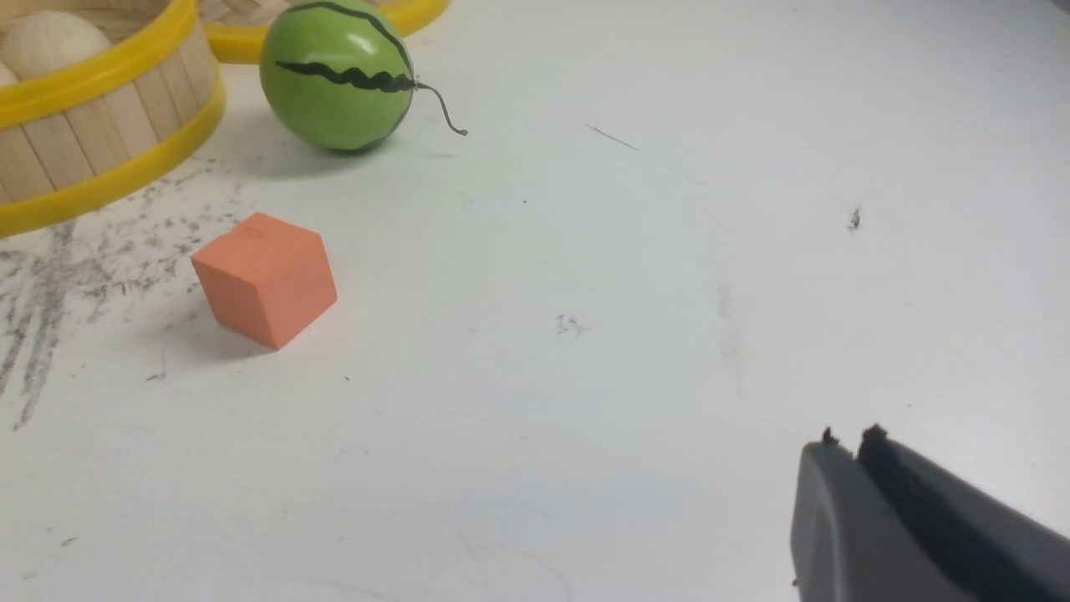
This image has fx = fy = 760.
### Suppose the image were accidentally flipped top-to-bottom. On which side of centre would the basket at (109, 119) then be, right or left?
left

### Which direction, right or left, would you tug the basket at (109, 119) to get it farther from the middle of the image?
left

